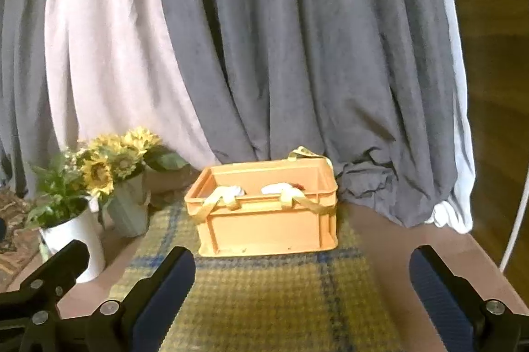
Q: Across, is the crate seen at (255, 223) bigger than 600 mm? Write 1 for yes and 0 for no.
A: 0
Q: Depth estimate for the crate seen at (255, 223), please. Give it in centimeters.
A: Its depth is about 53.6 cm.
